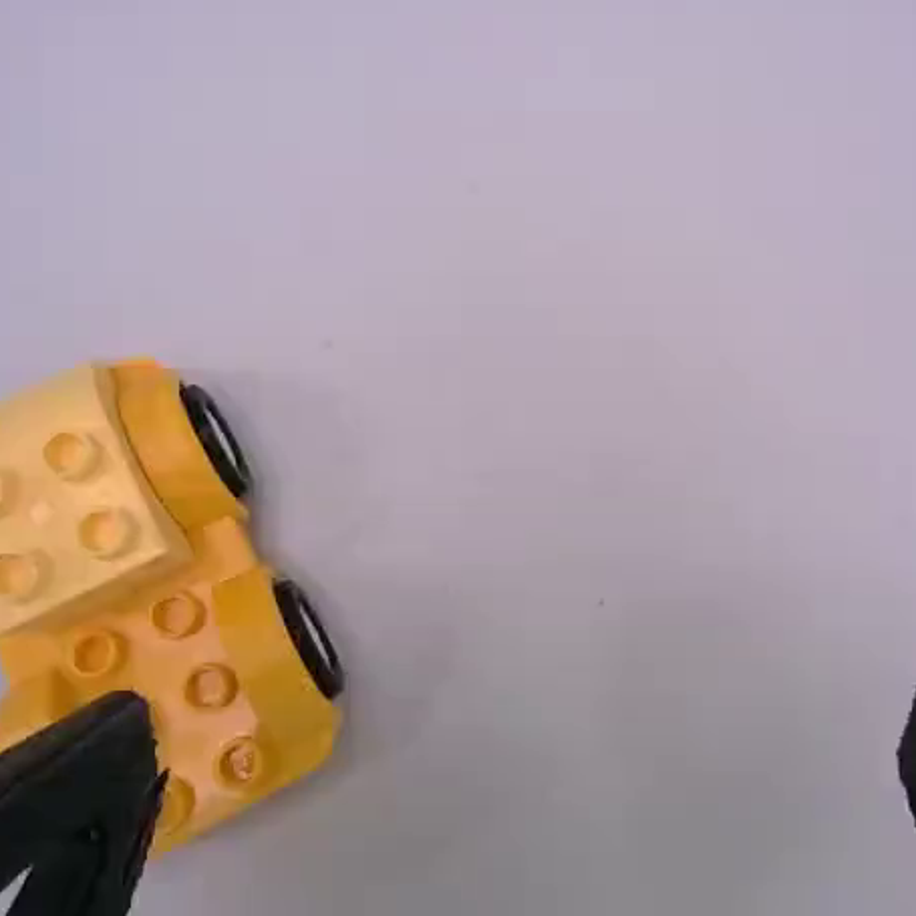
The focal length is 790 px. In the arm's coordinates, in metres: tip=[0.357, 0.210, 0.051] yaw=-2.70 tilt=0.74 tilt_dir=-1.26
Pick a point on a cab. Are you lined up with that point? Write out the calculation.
Cab: at (49, 500)
Where the gripper would land, going straight down: (490, 702)
Error right in the picture ≈ -0.084 m
Error up in the picture ≈ 0.038 m
Picture right, in the arm's axes = (cos(yaw), sin(yaw)) = (cos(-2.70), sin(-2.70)) = (-0.904, -0.427)
Picture up, in the arm's axes = (-sin(yaw), cos(yaw)) = (0.427, -0.904)
Move = error right * picture right + error up * picture up = -0.084 * (-0.904, -0.427) + 0.038 * (0.427, -0.904) = (0.092, 0.002) m
Goal = tip + move = (0.357, 0.210) + (0.092, 0.002) = (0.449, 0.212) m
Length of the move = sqrt(0.092^2 + 0.002^2) = 0.092 m
Lined up (within 0.02 m)? 0.092 >= 0.02, so no
